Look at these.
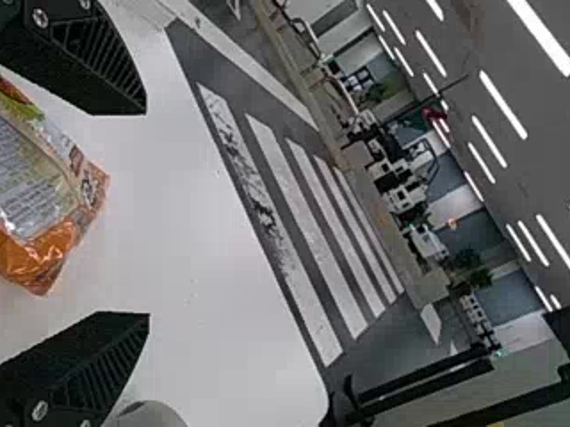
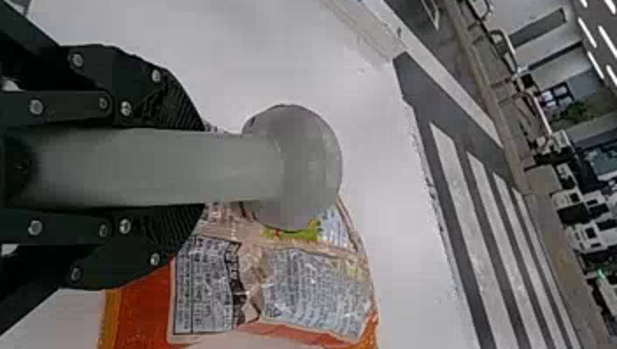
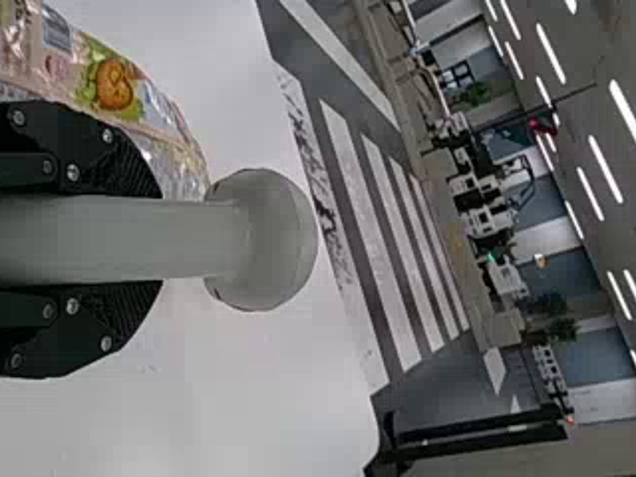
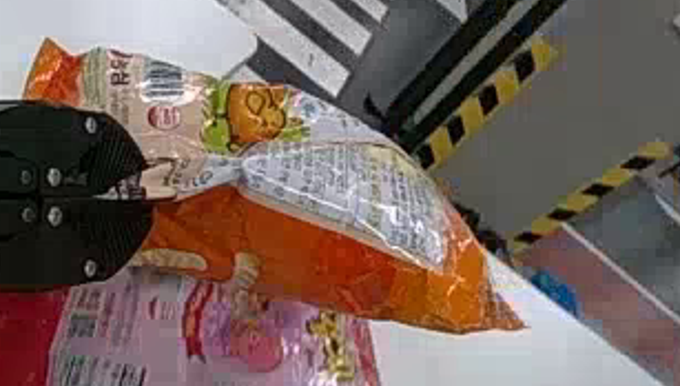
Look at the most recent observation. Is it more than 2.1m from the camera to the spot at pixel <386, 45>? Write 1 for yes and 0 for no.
1

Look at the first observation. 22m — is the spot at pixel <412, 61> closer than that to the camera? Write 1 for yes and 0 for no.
1

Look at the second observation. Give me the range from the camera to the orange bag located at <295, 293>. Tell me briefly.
0.25m from the camera.

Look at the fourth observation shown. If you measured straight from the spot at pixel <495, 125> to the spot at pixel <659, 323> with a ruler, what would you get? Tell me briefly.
About 2.02m.

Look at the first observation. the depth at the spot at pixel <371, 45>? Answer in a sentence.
That's 15.10m.

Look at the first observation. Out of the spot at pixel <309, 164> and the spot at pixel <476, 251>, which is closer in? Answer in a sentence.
The spot at pixel <309, 164> is closer to the camera.

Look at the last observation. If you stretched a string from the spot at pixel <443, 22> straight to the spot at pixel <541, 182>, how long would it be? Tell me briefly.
Roughly 3.64m.

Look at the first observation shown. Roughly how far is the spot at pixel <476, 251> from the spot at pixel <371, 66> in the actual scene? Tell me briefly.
Around 8.10m, point to point.

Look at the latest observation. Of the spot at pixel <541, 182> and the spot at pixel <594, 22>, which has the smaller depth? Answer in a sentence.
It's the spot at pixel <594, 22>.

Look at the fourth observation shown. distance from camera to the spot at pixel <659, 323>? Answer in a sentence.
It's 3.19m away.

